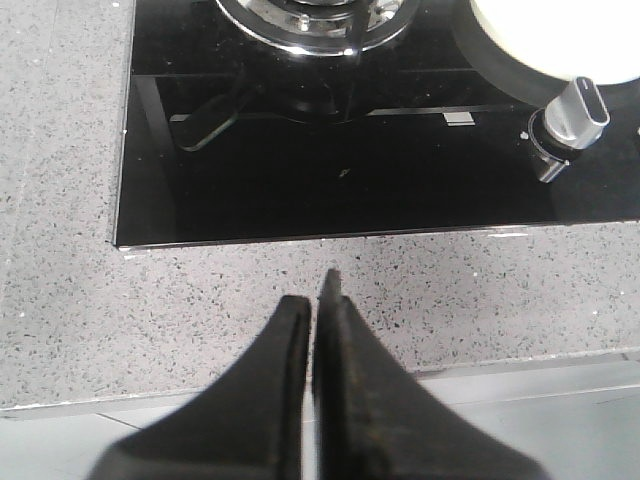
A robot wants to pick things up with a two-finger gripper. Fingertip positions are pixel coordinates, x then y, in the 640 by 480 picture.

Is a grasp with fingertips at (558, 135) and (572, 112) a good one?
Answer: No

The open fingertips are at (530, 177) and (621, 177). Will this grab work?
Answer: No

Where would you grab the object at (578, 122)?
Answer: [[520, 141], [611, 139]]

